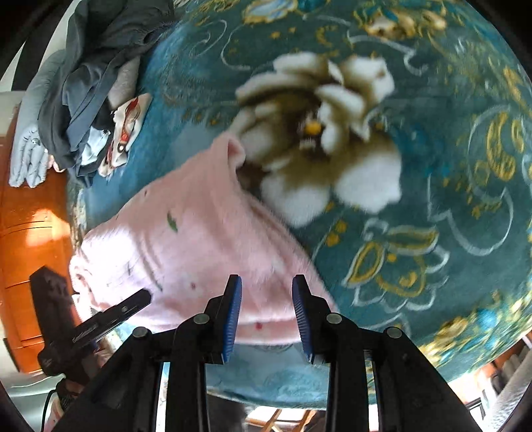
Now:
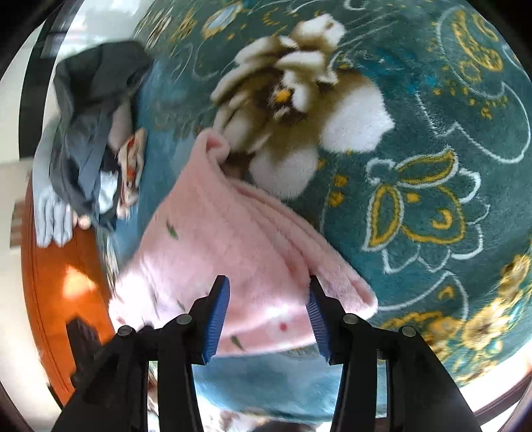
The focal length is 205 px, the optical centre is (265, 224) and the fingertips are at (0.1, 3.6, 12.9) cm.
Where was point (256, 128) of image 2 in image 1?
[277, 149]
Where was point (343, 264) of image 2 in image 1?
[324, 291]
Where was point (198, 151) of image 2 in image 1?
[220, 153]
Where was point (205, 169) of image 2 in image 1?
[223, 175]
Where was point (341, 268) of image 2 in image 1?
[321, 293]
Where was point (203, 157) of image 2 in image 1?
[224, 162]
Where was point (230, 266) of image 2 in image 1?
[225, 268]
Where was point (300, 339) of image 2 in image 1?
[272, 338]
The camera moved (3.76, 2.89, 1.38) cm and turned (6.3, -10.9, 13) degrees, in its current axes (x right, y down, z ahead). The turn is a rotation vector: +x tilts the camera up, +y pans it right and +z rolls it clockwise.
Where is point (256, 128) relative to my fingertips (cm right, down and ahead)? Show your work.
Same point in image 1: (277, 149)
Lens distortion: small
With the camera's turn undone = (277, 149) rotated by (-6.3, 10.9, -13) degrees = (301, 167)
Shift in x = 301 − 256 = 45 px
Pixels from centre = 301 − 265 = 36 px
Depth = (focal length × move right − pixels from centre × move ahead) / shift = (205 × 3.76 − 36 × 1.38) / 45 = (770.8 − 49.68) / 45 = 721.12 / 45 = 16.0 cm
Right of the camera ≈ -0.8 cm
Down from the camera ≈ -8.1 cm
From the fingertips = (right, down, depth) − fingertips = (-0.8, -8.1, 16.0) − (0.1, 3.6, 12.9) = (-0.9, -11.7, 3.1) cm
Would closing now pinch that exact spot? no
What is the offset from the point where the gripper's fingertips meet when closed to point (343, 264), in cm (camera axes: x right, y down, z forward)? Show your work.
Same point in image 1: (324, 291)
Lens distortion: small
With the camera's turn undone = (324, 291) rotated by (-6.3, 10.9, -13) degrees = (391, 302)
Shift in x = 391 − 343 = 48 px
Pixels from centre = 391 − 265 = 126 px
Depth = (focal length × move right − pixels from centre × move ahead) / shift = (205 × 3.76 − 126 × 1.38) / 48 = (770.8 − 173.88) / 48 = 596.92 / 48 = 12.4 cm
Right of the camera ≈ 5.1 cm
Down from the camera ≈ 2.6 cm
From the fingertips = (right, down, depth) − fingertips = (5.1, 2.6, 12.4) − (0.1, 3.6, 12.9) = (5.0, -1.0, -0.5) cm
Would closing now pinch that exact spot? maybe
